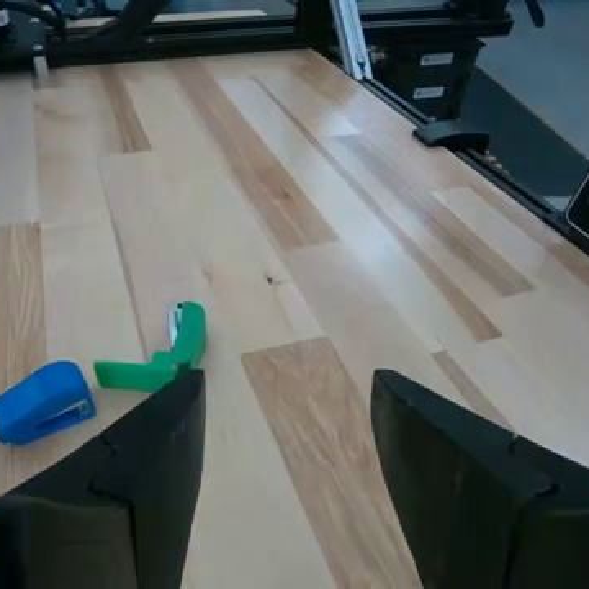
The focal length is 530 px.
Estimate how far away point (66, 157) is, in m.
0.401
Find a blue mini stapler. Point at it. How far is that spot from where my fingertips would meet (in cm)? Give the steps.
Where the fingertips would meet: pixel (293, 392), depth: about 11.0 cm
Blue mini stapler: pixel (46, 403), depth: about 21.0 cm
Ahead = object depth - fingertip depth = 21.0 - 11.0 = 10.0 cm
Right of the fingertips: about -8.8 cm
Down from the fingertips: about 2.2 cm
Distance = sqrt(ahead^2 + right^2 + down^2) = sqrt(10.0^2 + (-8.8)^2 + 2.2^2) = 13.5 cm
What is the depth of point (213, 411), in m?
0.230
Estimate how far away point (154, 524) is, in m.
0.066
